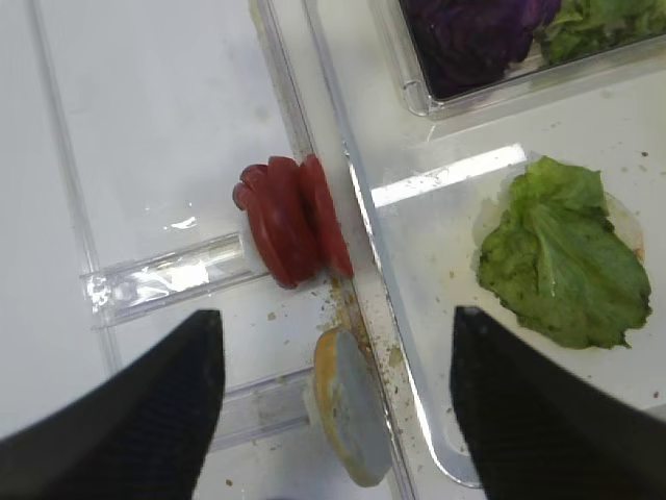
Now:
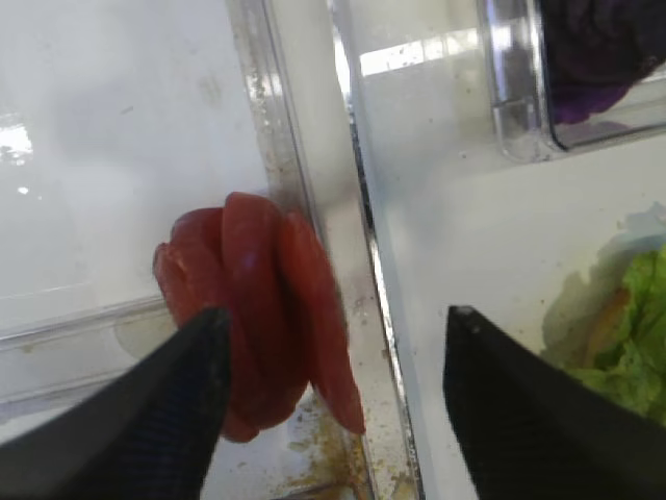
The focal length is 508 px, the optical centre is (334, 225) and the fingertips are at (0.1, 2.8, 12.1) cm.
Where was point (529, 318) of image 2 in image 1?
[462, 229]
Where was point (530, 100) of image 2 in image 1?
[418, 78]
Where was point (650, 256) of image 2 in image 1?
[524, 175]
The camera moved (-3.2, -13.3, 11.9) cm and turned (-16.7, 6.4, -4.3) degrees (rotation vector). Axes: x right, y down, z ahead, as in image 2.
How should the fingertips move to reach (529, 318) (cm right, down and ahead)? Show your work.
Same point in image 1: (462, 229)
Lens distortion: small
Without the rotation = (462, 229) rotated by (16.7, -6.4, 4.3) degrees = (411, 86)
Parallax in y = 86 - 318 = -232 px
Pixels from centre = 86 - 225 = -139 px
Depth = (focal length * move down - pixels from centre * move ahead) / parallax = (508 * (-13.3) - (-139) * 11.9) / (-232) = (-6756.4 - (-1654.1)) / (-232) = -5102.3 / (-232) = 22.0 cm
Right of the camera = (x - centre x) * depth / focal length = (529 - 334) * 22.0 / 508 = 8.4 cm
Down from the camera = (y - centre y) * depth / focal length = (318 - 225) * 22.0 / 508 = 4.0 cm
Offset = (right, down, depth) - fingertips = (8.4, 4.0, 22.0) - (0.1, 2.8, 12.1) = (8.3, 1.2, 9.9) cm
Would the fingertips close on that exact spot? no
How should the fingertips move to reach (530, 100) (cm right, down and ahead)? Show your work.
Same point in image 1: (418, 78)
Lens distortion: small
Without the rotation = (418, 78) rotated by (16.7, -6.4, 4.3) degrees = (386, -93)
Parallax in y = -93 - 100 = -193 px
Pixels from centre = -93 - 225 = -318 px
Depth = (focal length * move down - pixels from centre * move ahead) / parallax = (508 * (-13.3) - (-318) * 11.9) / (-193) = (-6756.4 - (-3784.2)) / (-193) = -2972.2 / (-193) = 15.4 cm
Right of the camera = (x - centre x) * depth / focal length = (530 - 334) * 15.4 / 508 = 5.9 cm
Down from the camera = (y - centre y) * depth / focal length = (100 - 225) * 15.4 / 508 = -3.8 cm
Offset = (right, down, depth) - fingertips = (5.9, -3.8, 15.4) - (0.1, 2.8, 12.1) = (5.8, -6.6, 3.3) cm
Would the fingertips close on that exact spot? no
